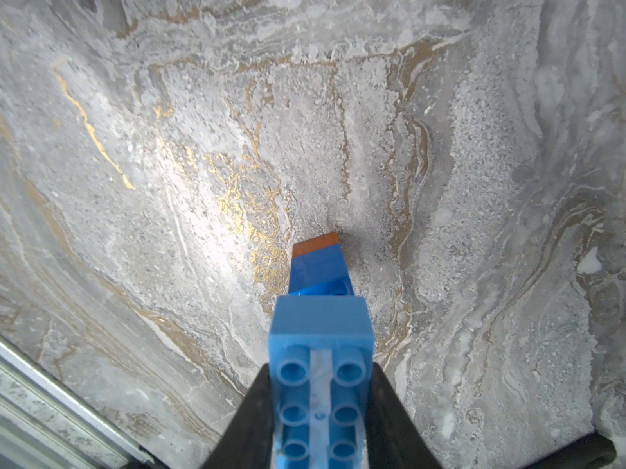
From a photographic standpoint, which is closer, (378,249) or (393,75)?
(393,75)

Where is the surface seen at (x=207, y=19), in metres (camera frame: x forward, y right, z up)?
(0.139, -0.055, 0.106)

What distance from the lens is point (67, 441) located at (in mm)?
238

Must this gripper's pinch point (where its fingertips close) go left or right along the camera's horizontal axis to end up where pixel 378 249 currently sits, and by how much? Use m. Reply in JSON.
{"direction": "right", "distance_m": 0.042}

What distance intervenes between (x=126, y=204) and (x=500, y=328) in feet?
0.965

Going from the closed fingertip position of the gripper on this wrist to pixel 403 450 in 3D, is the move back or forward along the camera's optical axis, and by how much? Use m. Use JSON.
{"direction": "back", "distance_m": 0.037}

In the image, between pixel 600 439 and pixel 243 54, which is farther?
pixel 600 439

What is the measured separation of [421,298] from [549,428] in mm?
213

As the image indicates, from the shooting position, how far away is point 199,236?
179mm

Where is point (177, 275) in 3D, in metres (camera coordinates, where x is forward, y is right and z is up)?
(0.189, -0.095, -0.027)

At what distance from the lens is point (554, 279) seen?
202 millimetres

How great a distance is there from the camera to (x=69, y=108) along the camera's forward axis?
15.1cm

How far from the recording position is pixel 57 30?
0.138m

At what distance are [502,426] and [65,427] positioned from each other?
39.7 cm

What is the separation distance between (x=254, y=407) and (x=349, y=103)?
147 mm

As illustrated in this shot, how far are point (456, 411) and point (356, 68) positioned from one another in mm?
287

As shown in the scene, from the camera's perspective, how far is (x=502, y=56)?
0.148 m

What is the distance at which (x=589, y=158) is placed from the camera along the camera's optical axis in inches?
6.69

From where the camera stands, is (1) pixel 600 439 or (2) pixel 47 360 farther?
(1) pixel 600 439

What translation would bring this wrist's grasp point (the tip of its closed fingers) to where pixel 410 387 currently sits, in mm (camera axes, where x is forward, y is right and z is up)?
(138, 83, -79)

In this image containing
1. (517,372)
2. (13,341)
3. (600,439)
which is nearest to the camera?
(13,341)

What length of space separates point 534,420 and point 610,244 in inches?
6.94

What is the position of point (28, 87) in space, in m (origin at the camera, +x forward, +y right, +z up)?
(0.147, -0.154, 0.075)

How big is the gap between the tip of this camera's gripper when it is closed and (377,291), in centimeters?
11.2

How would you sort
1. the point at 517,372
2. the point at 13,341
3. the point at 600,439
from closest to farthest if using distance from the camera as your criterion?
the point at 13,341
the point at 517,372
the point at 600,439

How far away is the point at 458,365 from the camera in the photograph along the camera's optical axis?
0.227 m

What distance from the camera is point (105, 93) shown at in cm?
14.9
